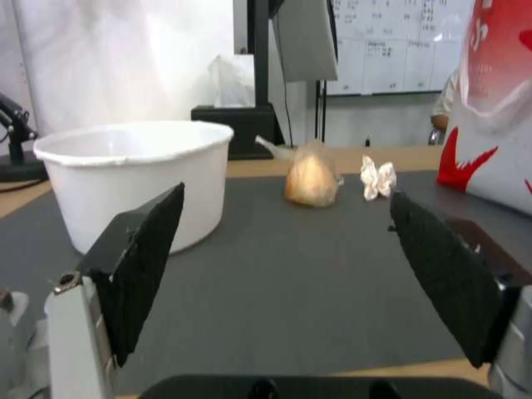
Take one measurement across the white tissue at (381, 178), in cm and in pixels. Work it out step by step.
Actual span ≈ 5.7 cm
Edge pixels: (361, 178), (396, 178)
Span in the image = 396 - 361 = 35 px
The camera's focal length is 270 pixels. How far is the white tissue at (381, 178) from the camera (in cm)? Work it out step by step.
Distance = focal length × actual span / span in the image = 270 × 5.7 / 35 = 44.0 cm
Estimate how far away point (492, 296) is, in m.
0.07
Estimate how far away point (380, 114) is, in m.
3.16
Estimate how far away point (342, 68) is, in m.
2.82
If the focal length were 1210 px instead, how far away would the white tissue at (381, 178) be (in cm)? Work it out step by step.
Distance = focal length × actual span / span in the image = 1210 × 5.7 / 35 = 197.1 cm
